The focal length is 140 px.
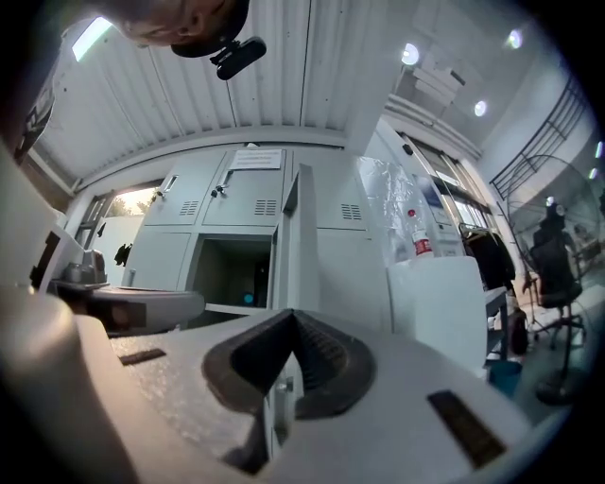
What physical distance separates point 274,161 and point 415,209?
0.686m

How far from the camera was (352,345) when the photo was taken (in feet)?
0.196

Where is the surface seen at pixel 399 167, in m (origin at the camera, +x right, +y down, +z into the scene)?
(0.644, -0.454, 0.718)

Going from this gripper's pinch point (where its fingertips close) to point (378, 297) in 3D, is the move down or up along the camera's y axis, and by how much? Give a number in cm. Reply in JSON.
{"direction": "down", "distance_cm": 10.4}

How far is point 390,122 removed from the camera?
7.805ft

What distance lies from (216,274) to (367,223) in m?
0.578

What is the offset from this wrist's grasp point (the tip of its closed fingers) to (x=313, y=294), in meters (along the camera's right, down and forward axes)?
(0.021, -0.010, 0.002)

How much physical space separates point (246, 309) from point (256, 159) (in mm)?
571

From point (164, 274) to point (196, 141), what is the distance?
5.410 feet

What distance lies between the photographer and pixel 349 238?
0.419 m

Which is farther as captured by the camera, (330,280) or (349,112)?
(349,112)

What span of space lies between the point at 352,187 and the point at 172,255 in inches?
26.41

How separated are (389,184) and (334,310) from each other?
2.128 feet

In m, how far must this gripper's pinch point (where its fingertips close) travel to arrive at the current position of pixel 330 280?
0.280

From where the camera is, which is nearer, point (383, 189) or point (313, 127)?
point (383, 189)

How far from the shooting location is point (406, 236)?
0.496 metres

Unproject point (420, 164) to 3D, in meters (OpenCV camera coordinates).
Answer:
(1.724, -1.051, 1.472)

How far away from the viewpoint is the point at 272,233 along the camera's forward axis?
1.358 feet

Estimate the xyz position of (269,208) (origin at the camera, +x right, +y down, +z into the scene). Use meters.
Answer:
(-0.084, -0.104, 0.451)

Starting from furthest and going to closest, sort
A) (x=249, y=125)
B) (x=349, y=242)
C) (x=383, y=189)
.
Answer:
(x=249, y=125) → (x=383, y=189) → (x=349, y=242)

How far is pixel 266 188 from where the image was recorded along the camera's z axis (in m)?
0.486

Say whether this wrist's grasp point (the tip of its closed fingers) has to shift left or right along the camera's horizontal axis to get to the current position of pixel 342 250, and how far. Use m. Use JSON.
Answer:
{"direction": "right", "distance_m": 0.142}

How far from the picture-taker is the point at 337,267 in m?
0.380

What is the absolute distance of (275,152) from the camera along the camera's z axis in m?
0.580

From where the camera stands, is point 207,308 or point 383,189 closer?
point 207,308

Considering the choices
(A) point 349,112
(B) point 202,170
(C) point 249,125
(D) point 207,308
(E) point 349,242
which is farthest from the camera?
(C) point 249,125

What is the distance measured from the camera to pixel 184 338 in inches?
1.94
